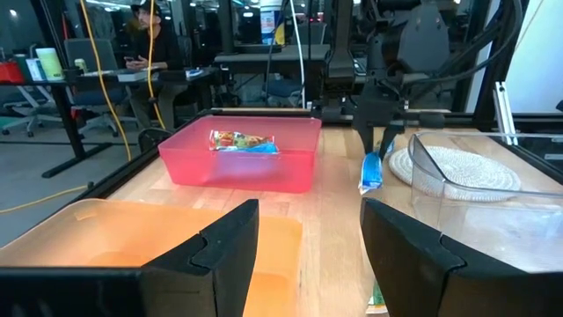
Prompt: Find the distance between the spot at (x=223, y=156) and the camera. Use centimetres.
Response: Roughly 43.5 centimetres

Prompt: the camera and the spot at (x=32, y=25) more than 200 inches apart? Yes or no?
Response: No

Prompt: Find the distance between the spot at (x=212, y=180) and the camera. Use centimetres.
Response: Roughly 46.3 centimetres

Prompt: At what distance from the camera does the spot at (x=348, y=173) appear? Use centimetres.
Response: Roughly 50.5 centimetres

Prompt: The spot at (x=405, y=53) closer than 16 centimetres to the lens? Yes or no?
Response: No

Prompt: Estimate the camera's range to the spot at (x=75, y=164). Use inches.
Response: Roughly 102.2 inches

